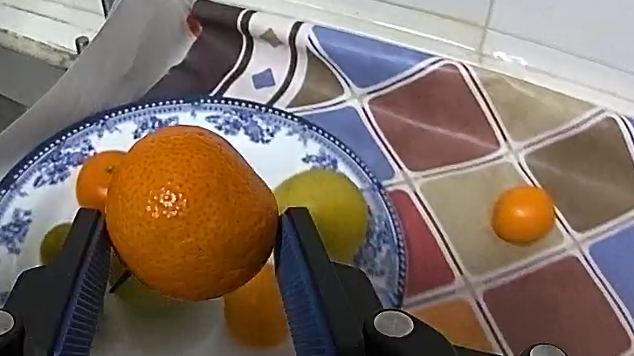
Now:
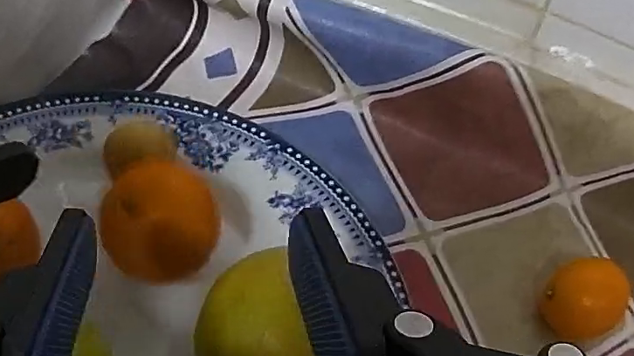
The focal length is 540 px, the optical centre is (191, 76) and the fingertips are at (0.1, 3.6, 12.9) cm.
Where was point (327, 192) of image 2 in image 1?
[340, 152]
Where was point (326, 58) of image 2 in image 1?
[337, 70]
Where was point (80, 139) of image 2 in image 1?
[172, 127]
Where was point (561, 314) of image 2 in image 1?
[505, 224]
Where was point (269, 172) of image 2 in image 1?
[301, 142]
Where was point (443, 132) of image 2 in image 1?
[419, 116]
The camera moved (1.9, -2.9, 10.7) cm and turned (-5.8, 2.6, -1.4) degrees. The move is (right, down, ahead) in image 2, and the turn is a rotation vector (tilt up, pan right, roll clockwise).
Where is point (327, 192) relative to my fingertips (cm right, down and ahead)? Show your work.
In image 1: (340, 152)
Lens distortion: small
Corrected for the turn = (340, 152) rotated by (5.8, -2.6, 1.4) degrees = (311, 100)
Shift in y = 100 - 192 = -92 px
Pixels from centre = 100 - 76 = 24 px
Depth = (focal length * move down - pixels from centre * move ahead) / shift = (540 * (-2.9) - 24 * 10.7) / (-92) = (-1566 - 256.8) / (-92) = -1822.8 / (-92) = 19.8 cm
Right of the camera ~ 5.2 cm
Down from the camera ~ 4.4 cm
From the fingertips = (right, down, depth) - fingertips = (5.2, 4.4, 19.8) - (0.1, 3.6, 12.9) = (5.1, 0.8, 6.9) cm
Is that point where the fingertips would close? no
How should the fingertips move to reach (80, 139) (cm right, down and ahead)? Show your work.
In image 1: (172, 127)
Lens distortion: small
Corrected for the turn = (172, 127) rotated by (5.8, -2.6, 1.4) degrees = (147, 71)
Shift in y = 71 - 139 = -68 px
Pixels from centre = 71 - 76 = -5 px
Depth = (focal length * move down - pixels from centre * move ahead) / shift = (540 * (-2.9) - (-5) * 10.7) / (-68) = (-1566 - (-53.5)) / (-68) = -1512.5 / (-68) = 22.2 cm
Right of the camera = (x - centre x) * depth / focal length = (80 - 191) * 22.2 / 540 = -4.6 cm
Down from the camera = (y - centre y) * depth / focal length = (139 - 76) * 22.2 / 540 = 2.6 cm
From the fingertips = (right, down, depth) - fingertips = (-4.6, 2.6, 22.2) - (0.1, 3.6, 12.9) = (-4.7, -1.0, 9.3) cm
Is that point where the fingertips would close? no
